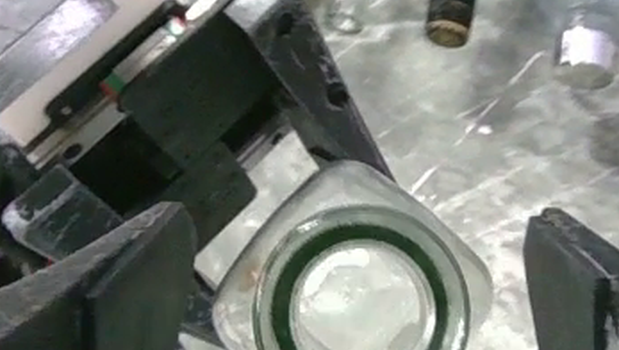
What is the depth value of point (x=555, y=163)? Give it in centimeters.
45.5
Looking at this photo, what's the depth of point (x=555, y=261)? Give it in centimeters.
11.7
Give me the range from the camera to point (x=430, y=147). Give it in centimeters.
50.9
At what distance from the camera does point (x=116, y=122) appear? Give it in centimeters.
23.1
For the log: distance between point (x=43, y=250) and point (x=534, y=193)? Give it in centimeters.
31.7
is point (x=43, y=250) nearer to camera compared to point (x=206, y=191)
Yes
